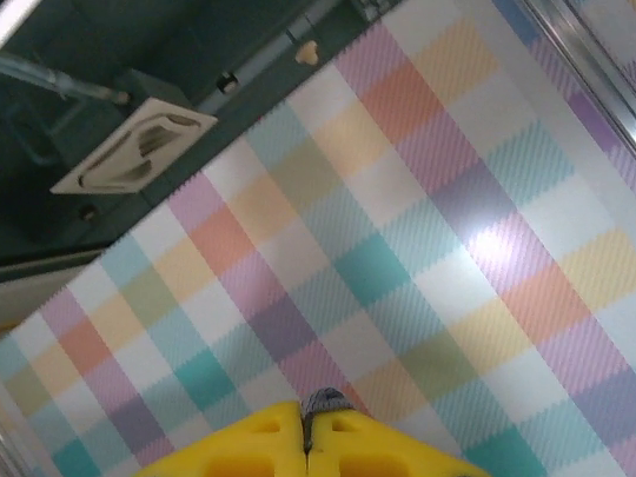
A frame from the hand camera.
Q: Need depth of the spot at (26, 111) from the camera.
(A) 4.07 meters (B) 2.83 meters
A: B
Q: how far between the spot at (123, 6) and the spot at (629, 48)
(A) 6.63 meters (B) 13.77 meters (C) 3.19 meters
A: C
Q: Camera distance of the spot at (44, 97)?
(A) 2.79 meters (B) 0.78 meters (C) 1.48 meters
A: A
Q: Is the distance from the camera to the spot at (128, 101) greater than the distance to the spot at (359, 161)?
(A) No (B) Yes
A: B
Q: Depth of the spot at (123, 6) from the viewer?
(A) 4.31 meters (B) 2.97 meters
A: B
